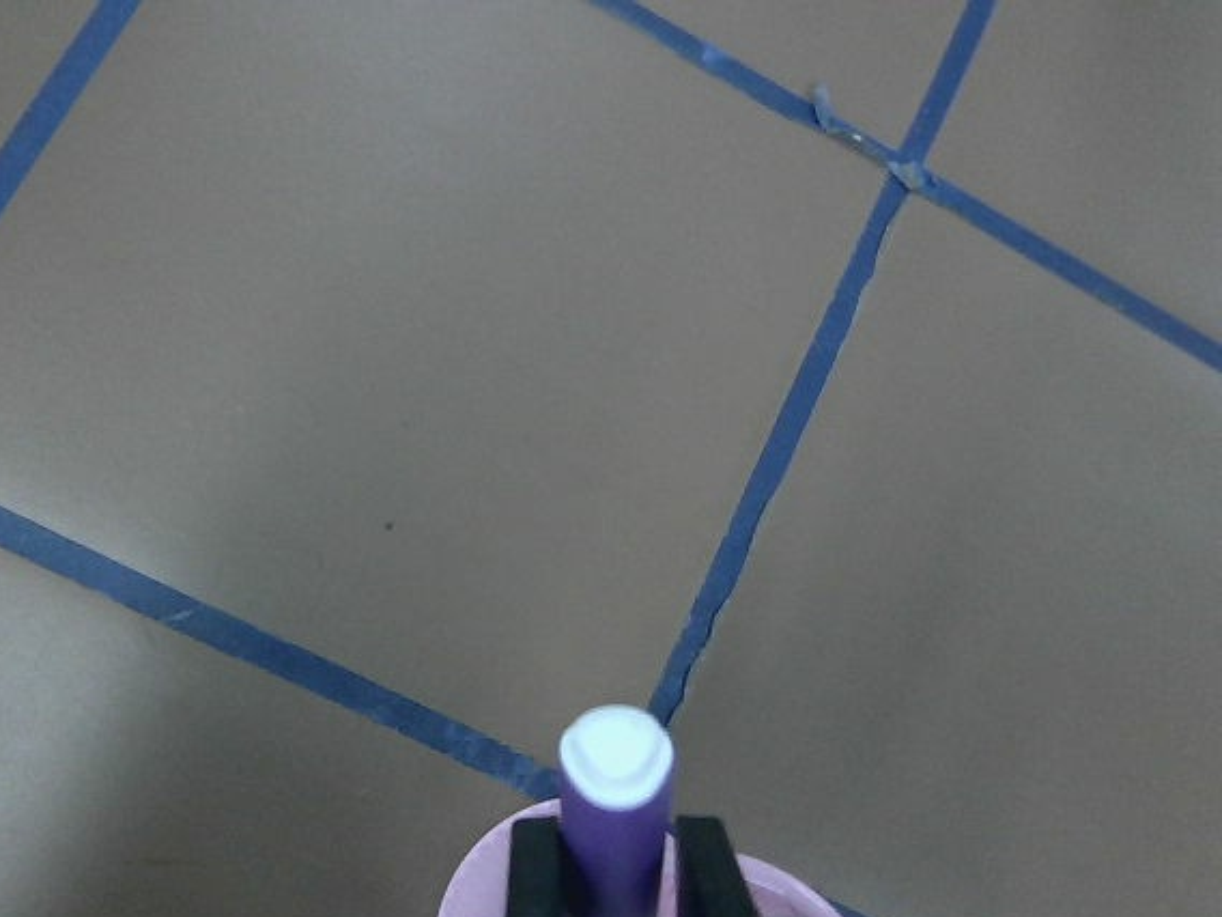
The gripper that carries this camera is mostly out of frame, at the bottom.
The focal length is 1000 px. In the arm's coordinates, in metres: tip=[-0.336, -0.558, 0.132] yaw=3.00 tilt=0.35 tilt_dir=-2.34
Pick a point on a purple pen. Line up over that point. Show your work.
Purple pen: at (616, 748)
Where the gripper would land: (616, 878)
Gap right in the picture ~ -0.008 m
Gap up in the picture ~ 0.022 m
Picture right, in the arm's axes = (cos(yaw), sin(yaw)) = (cos(3.00), sin(3.00)) = (-0.990, 0.141)
Picture up, in the arm's axes = (-sin(yaw), cos(yaw)) = (-0.141, -0.990)
Move = gap right * picture right + gap up * picture up = -0.008 * (-0.990, 0.141) + 0.022 * (-0.141, -0.990) = (0.005, -0.023) m
Goal = tip + move = (-0.336, -0.558) + (0.005, -0.023) = (-0.331, -0.581) m
Distance to move = sqrt(0.005**2 + (-0.023)**2) = 0.024 m
Lined up already (within 0.02 m)? 0.024 >= 0.02, so no
